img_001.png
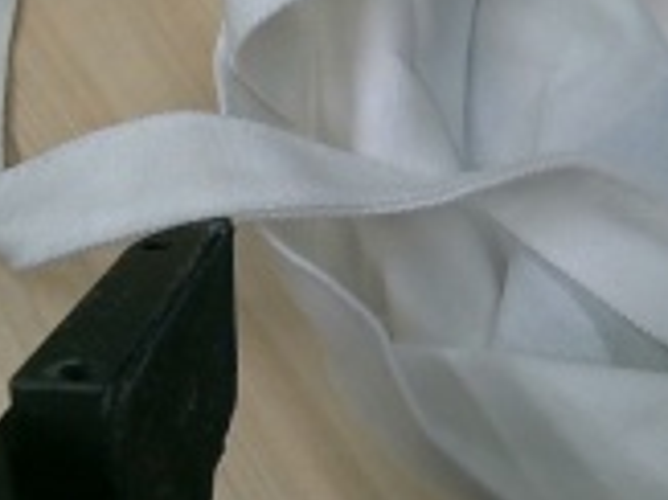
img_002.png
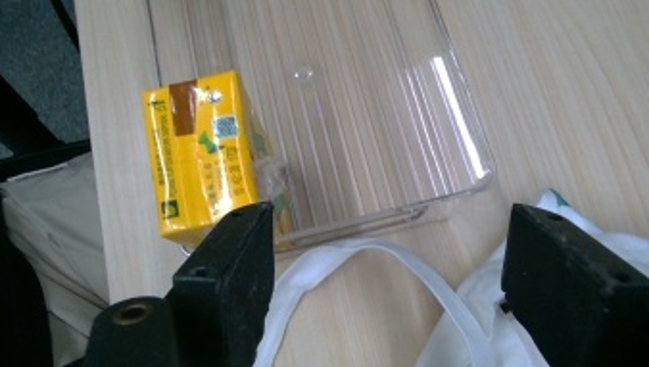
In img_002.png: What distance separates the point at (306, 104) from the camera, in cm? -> 29.7 centimeters
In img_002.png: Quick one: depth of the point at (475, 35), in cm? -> 30.7 centimeters
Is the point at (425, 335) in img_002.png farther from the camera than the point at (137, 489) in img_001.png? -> yes
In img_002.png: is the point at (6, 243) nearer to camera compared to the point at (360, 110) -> no
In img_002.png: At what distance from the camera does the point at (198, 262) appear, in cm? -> 7.4 centimeters
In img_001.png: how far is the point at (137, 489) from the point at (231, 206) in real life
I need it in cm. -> 7.7 centimeters
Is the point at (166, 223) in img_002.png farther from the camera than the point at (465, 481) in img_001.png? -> yes
